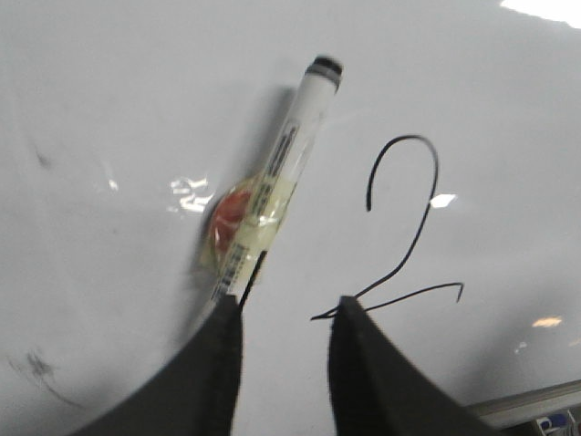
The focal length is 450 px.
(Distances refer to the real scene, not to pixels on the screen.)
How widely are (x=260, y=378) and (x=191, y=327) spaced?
45 mm

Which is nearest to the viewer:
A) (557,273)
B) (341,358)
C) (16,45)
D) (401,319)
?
(341,358)

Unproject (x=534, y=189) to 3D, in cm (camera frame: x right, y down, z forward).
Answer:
(15.3, -1.8, 28.4)

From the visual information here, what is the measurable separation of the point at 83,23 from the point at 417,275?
0.649ft

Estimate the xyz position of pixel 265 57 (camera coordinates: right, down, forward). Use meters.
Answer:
(-0.010, -0.068, 0.188)

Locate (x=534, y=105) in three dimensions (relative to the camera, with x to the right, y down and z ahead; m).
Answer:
(0.147, -0.068, 0.271)

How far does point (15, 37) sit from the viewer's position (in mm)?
147

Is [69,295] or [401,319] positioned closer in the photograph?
[69,295]

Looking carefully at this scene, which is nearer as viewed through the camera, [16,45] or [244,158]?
[16,45]

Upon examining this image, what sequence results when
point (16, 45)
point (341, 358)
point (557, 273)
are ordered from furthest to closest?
point (557, 273) > point (16, 45) > point (341, 358)

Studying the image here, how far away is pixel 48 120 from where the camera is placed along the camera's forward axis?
15.6 centimetres

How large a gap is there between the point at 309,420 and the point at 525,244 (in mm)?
173

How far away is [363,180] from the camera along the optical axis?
8.74 inches

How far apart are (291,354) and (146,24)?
0.515 feet

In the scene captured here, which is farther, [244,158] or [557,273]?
[557,273]

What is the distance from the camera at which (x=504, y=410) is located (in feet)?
1.002

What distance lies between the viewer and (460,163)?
0.251 m

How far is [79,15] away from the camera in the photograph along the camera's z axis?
0.154 metres

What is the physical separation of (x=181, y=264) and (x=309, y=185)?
0.067m

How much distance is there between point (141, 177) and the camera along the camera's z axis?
17.3 centimetres

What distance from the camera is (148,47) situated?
16.6 centimetres

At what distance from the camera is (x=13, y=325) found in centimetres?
16.2

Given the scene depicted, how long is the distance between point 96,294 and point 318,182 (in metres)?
0.105
